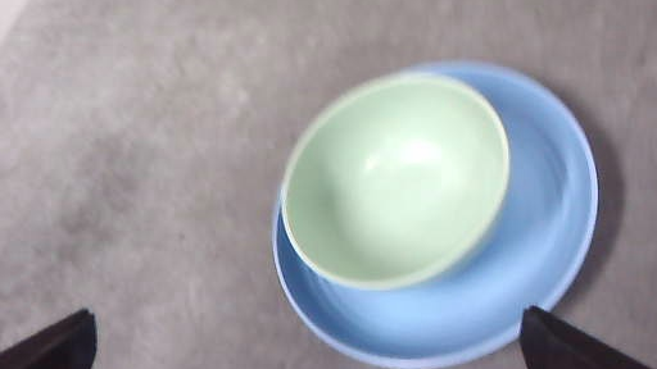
is it lined up with the bowl seen at x=395, y=180 within 4 cm or not
Format: JSON
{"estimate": false}
Fingertips to the plate seen at x=456, y=318, what's the distance, in centimeters? Roughly is fine. Format: JSON
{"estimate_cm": 23}
What's the approach-axis offset to the bowl seen at x=395, y=180 from the fingertips, in centimeters? Roughly is fine. Format: JSON
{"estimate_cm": 26}
